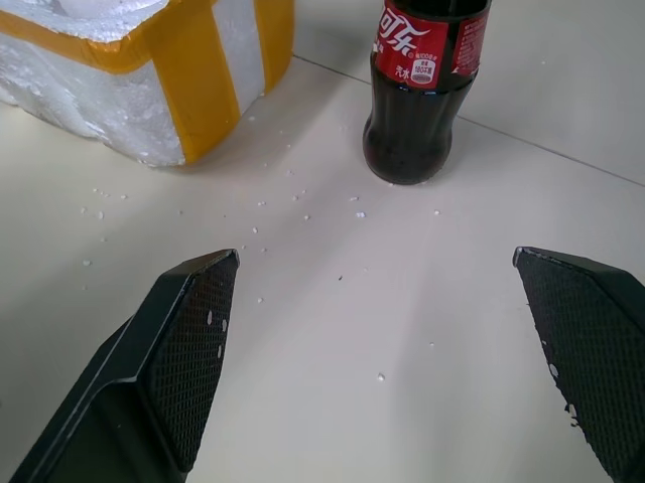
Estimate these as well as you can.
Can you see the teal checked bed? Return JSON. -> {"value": false}
how far away is the lone bottle from the camera in this shot
In mm, please. Return JSON. -> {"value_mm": 203}
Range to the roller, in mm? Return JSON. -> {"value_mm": null}
